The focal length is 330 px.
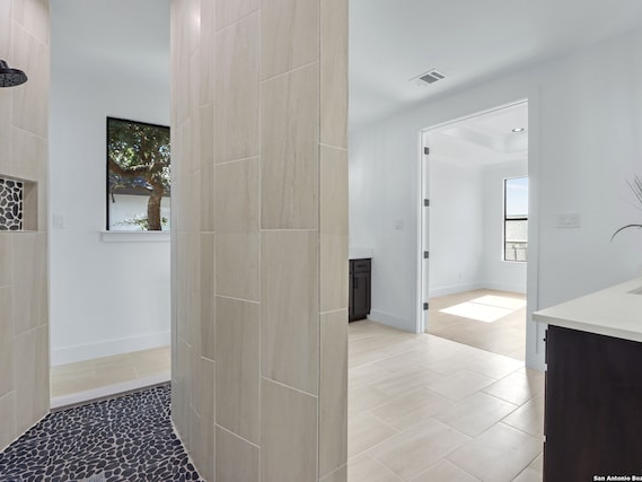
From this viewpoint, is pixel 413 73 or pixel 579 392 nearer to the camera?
pixel 579 392

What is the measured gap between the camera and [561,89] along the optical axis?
261cm

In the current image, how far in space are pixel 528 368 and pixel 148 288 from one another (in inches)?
140

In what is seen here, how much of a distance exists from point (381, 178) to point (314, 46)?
336 cm

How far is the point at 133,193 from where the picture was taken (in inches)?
129

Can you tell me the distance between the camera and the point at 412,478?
1581 mm

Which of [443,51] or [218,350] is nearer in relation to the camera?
[218,350]

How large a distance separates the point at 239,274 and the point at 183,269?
0.60 metres

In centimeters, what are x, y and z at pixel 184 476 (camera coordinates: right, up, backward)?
(-64, -111, -158)

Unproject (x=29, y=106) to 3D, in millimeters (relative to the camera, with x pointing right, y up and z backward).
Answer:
(-1702, 786, -1993)

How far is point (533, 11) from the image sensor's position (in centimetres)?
205

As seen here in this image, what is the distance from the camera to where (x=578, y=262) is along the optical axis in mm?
2540

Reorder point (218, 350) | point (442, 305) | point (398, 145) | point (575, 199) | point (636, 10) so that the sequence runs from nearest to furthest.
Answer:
point (218, 350) → point (636, 10) → point (575, 199) → point (398, 145) → point (442, 305)

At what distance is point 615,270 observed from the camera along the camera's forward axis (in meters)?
2.35

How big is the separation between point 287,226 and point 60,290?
9.06 ft

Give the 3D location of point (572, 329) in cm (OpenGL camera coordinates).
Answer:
(85, -30, -110)

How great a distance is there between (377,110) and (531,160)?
177cm

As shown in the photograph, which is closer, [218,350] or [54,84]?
[218,350]

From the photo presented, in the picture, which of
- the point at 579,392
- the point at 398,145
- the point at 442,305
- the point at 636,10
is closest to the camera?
the point at 579,392

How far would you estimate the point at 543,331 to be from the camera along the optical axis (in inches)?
106

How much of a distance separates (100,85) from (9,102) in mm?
1418

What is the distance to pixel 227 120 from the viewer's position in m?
1.33

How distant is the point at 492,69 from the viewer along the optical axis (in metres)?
2.80
